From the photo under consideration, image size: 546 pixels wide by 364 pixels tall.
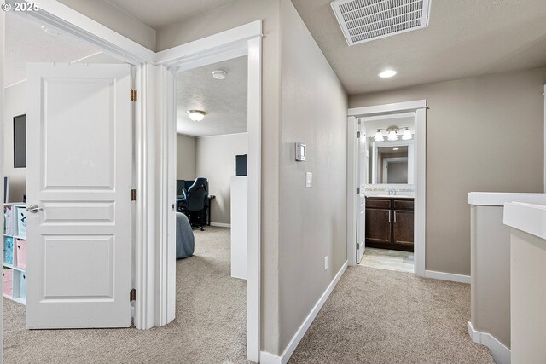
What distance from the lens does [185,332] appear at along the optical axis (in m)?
1.87

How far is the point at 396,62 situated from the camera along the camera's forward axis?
250cm

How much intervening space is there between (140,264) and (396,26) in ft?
8.49

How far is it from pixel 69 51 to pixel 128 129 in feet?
4.13

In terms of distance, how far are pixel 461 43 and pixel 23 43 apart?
3827mm

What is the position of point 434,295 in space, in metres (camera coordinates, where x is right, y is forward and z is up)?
(1.60, 2.54, -1.13)

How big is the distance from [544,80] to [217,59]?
3.23 meters

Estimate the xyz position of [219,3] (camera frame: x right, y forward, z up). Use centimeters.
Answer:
(-34, 165, 115)

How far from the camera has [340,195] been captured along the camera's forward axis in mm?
3051

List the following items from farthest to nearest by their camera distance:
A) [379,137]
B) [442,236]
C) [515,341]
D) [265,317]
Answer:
[379,137] > [442,236] > [265,317] > [515,341]

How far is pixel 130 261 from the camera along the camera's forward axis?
1904 millimetres

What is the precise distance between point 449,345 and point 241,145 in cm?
560

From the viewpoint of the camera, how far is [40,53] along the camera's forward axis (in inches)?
96.4

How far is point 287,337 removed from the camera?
5.33 ft

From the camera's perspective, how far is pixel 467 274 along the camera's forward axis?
113 inches

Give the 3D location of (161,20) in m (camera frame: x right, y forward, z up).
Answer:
(-0.79, 1.83, 1.16)

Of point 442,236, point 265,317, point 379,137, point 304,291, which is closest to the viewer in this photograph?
point 265,317

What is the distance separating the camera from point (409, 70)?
2682mm

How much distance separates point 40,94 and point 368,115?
3.33 meters

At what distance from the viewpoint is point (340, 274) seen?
9.84 ft

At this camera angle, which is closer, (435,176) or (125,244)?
(125,244)

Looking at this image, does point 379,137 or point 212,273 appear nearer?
point 212,273

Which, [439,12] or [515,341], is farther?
[439,12]
